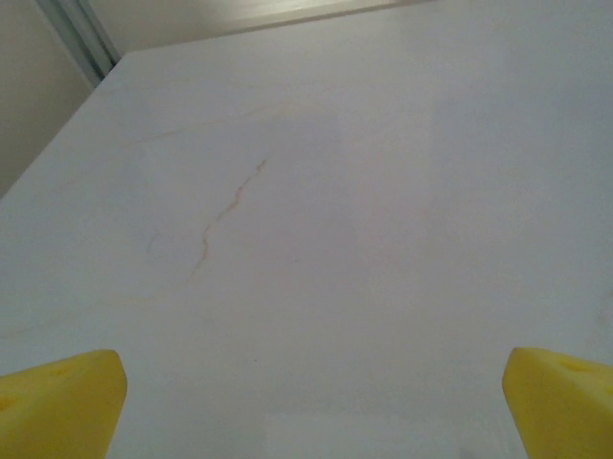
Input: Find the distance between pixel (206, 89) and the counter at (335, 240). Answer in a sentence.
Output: It's about 216 millimetres.
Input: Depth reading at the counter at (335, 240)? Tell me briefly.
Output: 193 millimetres.
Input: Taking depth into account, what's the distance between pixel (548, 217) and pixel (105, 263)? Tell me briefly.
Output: Around 234 millimetres.
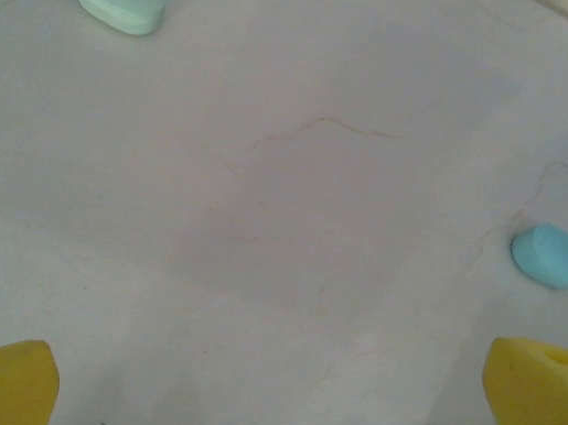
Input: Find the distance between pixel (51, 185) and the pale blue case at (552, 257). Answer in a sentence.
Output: It's about 343 millimetres.
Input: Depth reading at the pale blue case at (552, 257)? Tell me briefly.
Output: 329 millimetres.
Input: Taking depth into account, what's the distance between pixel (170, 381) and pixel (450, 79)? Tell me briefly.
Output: Around 347 millimetres.
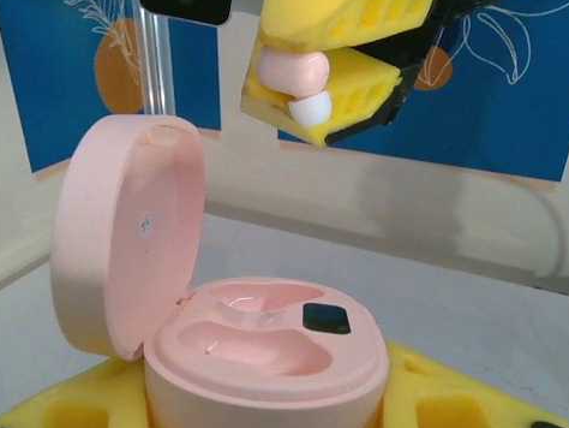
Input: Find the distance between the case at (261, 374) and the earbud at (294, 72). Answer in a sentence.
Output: It's about 84 millimetres.
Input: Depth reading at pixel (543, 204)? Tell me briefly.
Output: 662 millimetres.
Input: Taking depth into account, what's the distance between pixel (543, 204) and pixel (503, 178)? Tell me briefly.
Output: Around 63 millimetres.
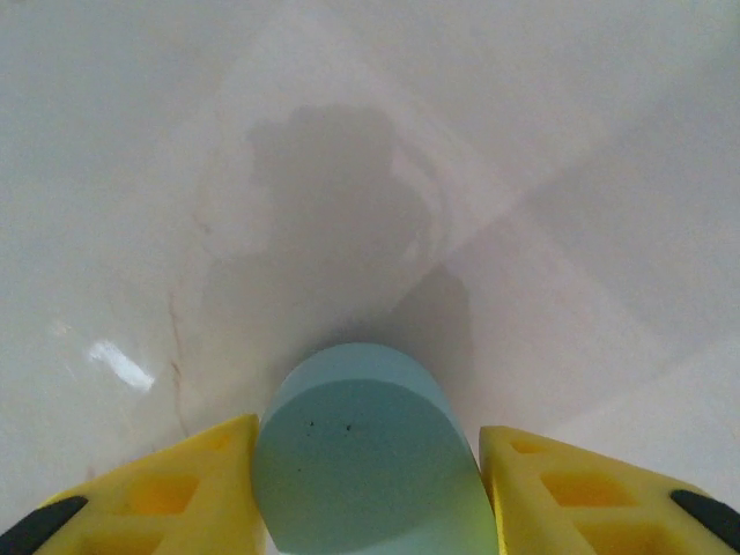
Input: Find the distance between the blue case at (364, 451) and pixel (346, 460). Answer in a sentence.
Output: It's about 4 millimetres.
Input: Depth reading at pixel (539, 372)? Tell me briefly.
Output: 113 millimetres.
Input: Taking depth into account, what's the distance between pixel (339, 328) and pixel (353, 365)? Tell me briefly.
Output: Around 20 millimetres.
